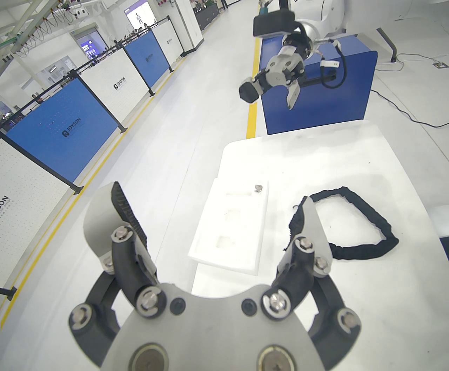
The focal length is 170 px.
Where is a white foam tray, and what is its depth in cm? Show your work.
Position in the image: (234, 225)
Opposite edges: (201, 215), (264, 226)
Size in the image = sqrt((264 - 201)**2 + (226 - 215)**2) = 64 px
True size ~ 20.4 cm
Depth = focal length * true size / size in the image = 170 * 20.4 / 64 = 54.2 cm
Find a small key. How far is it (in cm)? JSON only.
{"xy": [258, 188], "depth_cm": 55.0}
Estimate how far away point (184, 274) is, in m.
1.167
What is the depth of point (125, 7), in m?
4.681
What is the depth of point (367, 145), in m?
0.542
